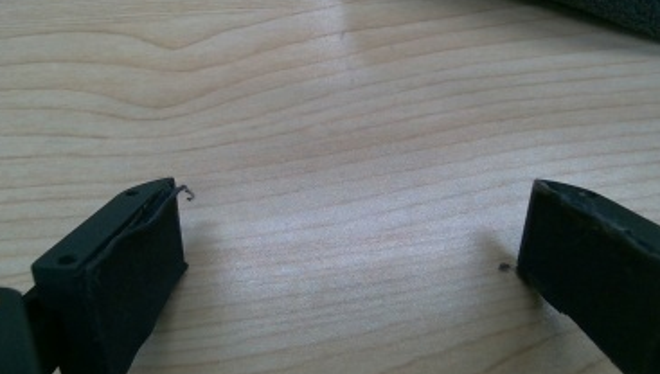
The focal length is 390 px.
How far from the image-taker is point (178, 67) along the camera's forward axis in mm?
126

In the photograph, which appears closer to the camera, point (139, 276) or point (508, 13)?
point (139, 276)

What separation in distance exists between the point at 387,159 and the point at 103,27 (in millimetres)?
109

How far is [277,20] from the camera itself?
0.137 metres

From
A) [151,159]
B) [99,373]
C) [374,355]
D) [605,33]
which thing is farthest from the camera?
[605,33]

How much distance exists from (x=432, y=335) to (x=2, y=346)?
0.082 meters

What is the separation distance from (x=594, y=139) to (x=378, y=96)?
6.5 centimetres

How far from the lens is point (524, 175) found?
0.113m

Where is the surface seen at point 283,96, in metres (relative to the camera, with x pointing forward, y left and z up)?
(0.122, 0.015, 0.028)

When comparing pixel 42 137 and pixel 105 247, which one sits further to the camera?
pixel 42 137

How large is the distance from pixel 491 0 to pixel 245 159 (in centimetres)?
10.7

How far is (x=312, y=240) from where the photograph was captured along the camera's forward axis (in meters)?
0.102

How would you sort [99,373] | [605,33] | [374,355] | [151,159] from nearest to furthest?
[99,373] < [374,355] < [151,159] < [605,33]

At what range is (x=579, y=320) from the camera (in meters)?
0.073

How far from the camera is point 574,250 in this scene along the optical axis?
0.074 metres

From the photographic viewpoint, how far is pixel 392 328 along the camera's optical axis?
93mm

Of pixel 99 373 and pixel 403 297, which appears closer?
pixel 99 373

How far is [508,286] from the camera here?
9.9 cm

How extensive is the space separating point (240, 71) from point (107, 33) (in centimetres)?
5.1

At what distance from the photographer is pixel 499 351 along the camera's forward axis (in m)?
0.092

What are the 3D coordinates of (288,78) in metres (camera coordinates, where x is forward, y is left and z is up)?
(0.125, 0.013, 0.035)

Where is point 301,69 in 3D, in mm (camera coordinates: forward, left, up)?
(127, 10, 38)

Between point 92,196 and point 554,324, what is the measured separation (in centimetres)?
12.4
